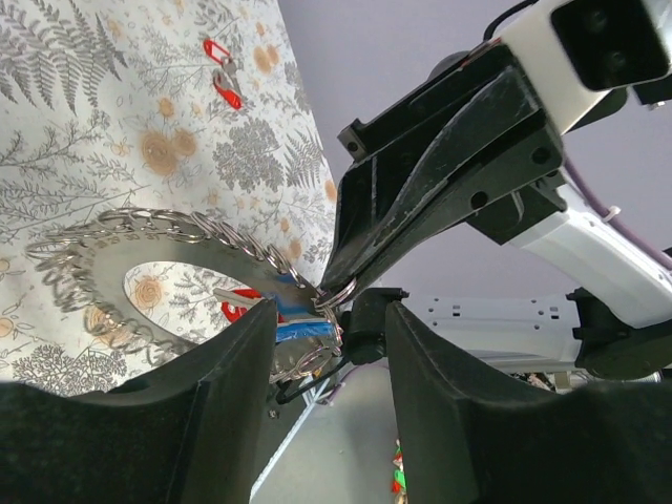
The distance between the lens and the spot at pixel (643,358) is 39.6 cm.
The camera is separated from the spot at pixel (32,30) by 31.8 cm.
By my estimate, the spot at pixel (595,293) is 37.4 cm from the camera.
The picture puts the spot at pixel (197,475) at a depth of 6.9 cm.
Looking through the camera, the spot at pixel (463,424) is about 6.0 cm away.
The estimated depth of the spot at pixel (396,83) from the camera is 71.3 cm.
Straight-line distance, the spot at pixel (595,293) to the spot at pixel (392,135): 27.6 cm.
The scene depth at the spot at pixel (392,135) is 22.3 cm.
